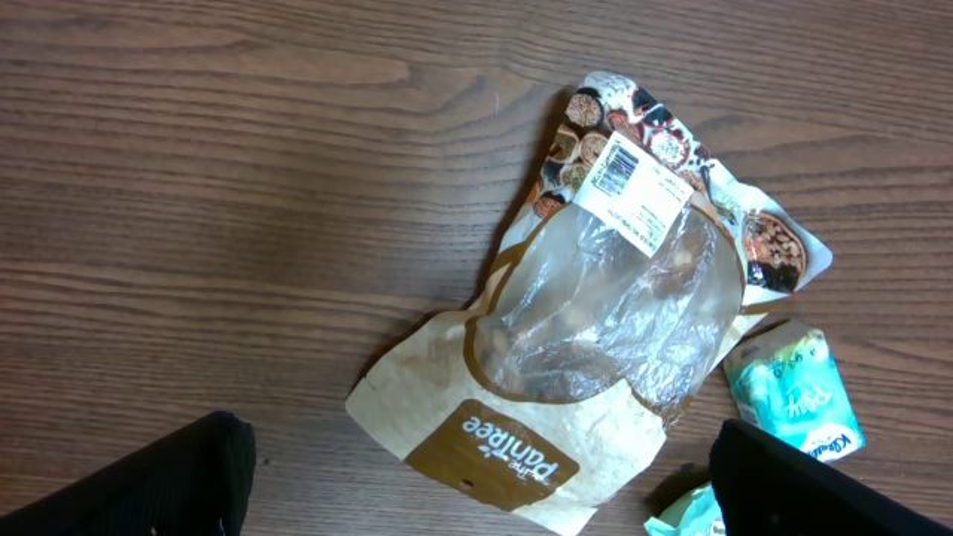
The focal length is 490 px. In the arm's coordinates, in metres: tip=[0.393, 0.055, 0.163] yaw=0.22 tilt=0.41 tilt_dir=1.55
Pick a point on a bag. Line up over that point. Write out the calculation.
Bag: at (524, 399)
Going straight down, the gripper lands at: (445, 315)
Offset right in the picture ≈ 0.035 m
Offset up in the picture ≈ -0.032 m
Picture right, in the arm's axes = (cos(yaw), sin(yaw)) = (cos(0.22), sin(0.22)) = (0.976, 0.218)
Picture up, in the arm's axes = (-sin(yaw), cos(yaw)) = (-0.218, 0.976)
Move = offset right · picture right + offset up · picture up = 0.035 · (0.976, 0.218) + (-0.032) · (-0.218, 0.976) = (0.041, -0.024) m
Goal = tip + move = (0.393, 0.055) + (0.041, -0.024) = (0.434, 0.031) m
Distance to move = √(0.041² + (-0.024)²) = 0.048 m
Lined up before the move (within 0.02 m)? 0.048 ≥ 0.02, so no
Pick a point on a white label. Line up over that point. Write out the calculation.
White label: at (633, 194)
Going straight down, the gripper lands at: (445, 315)
Offset right in the picture ≈ 0.082 m
Offset up in the picture ≈ 0.061 m
Picture right, in the arm's axes = (cos(yaw), sin(yaw)) = (cos(0.22), sin(0.22)) = (0.976, 0.218)
Picture up, in the arm's axes = (-sin(yaw), cos(yaw)) = (-0.218, 0.976)
Move = offset right · picture right + offset up · picture up = 0.082 · (0.976, 0.218) + 0.061 · (-0.218, 0.976) = (0.067, 0.077) m
Goal = tip + move = (0.393, 0.055) + (0.067, 0.077) = (0.460, 0.132) m
Distance to move = √(0.067² + 0.077²) = 0.102 m
Lined up before the move (within 0.02 m)? 0.102 ≥ 0.02, so no
